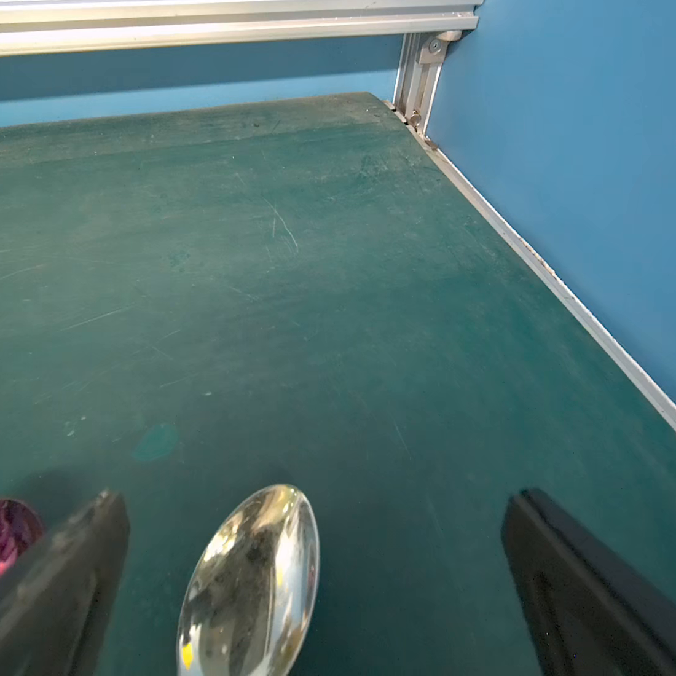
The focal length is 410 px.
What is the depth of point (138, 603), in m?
0.151
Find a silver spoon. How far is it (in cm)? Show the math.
Pixel: (248, 603)
Endpoints: (193, 573), (315, 593)
Apparent span = sqrt((315 - 193)^2 + (593 - 573)^2) = 124 px
Actual span: about 4.3 cm
Depth = focal length * actual span / apparent span = 410 * 4.3 / 124 = 14.2 cm
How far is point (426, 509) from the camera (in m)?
0.179
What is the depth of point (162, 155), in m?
0.359
